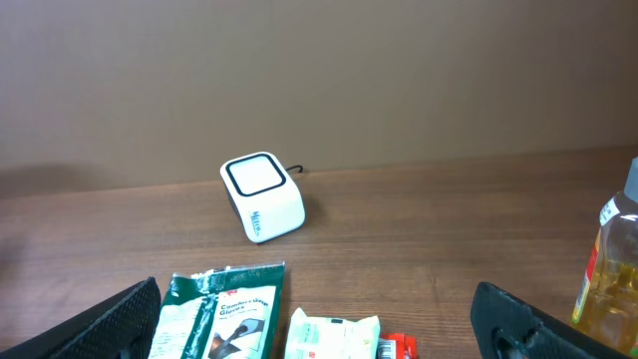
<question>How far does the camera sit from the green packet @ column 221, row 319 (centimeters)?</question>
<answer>It's 31.3 cm away.</answer>
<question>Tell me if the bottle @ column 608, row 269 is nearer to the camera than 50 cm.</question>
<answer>Yep.</answer>
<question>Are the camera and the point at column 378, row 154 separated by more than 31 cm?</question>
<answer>Yep.</answer>
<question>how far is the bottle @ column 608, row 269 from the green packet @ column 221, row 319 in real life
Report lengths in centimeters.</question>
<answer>My estimate is 31.1 cm.</answer>
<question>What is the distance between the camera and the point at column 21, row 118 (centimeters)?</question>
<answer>Estimated at 64.7 cm.</answer>
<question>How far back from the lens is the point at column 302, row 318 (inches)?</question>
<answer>The point at column 302, row 318 sits about 11.4 in away.</answer>
